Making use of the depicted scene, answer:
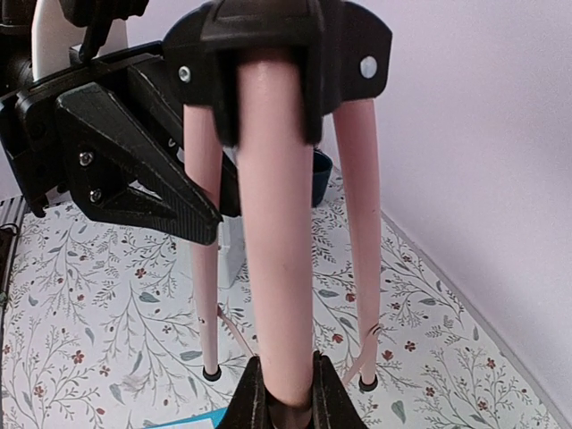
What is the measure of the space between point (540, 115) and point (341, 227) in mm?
392

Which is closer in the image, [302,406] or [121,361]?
[302,406]

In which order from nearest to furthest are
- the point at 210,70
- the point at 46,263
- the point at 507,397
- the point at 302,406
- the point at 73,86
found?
1. the point at 210,70
2. the point at 302,406
3. the point at 73,86
4. the point at 507,397
5. the point at 46,263

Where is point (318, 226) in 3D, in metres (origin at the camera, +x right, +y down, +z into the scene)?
(0.057, 0.026, 0.555)

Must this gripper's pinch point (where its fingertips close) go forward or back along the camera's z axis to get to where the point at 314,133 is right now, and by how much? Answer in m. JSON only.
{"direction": "back", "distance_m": 0.043}

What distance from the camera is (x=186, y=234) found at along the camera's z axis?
102 millimetres

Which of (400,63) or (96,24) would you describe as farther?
(400,63)

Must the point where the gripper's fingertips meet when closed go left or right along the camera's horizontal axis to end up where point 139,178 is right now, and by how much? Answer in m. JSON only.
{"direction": "left", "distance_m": 0.051}

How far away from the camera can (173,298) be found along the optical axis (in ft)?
1.320

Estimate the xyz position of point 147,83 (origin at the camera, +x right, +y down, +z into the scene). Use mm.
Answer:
(-52, -48, 98)

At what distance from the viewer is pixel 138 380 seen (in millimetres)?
302

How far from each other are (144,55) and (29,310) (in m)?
0.447

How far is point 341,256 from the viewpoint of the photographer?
0.503 m

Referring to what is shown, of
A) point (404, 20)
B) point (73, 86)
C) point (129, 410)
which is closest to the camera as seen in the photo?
point (73, 86)

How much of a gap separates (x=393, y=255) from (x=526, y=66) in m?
0.386

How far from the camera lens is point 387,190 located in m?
0.653

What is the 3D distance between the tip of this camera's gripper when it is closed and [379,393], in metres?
0.312

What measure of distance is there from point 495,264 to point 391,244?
19.8 centimetres

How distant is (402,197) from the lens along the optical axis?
0.614m

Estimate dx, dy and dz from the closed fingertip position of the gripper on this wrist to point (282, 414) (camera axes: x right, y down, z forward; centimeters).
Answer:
(-0.2, -0.5, -3.2)

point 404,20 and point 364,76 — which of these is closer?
point 364,76

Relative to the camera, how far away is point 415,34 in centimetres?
47.6

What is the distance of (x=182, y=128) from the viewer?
9.5 cm

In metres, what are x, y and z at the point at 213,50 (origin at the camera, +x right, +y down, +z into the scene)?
(-0.012, -0.027, 0.044)

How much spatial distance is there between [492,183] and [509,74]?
0.176 metres

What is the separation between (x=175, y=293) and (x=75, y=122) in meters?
0.367

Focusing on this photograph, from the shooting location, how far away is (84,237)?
18.12 inches
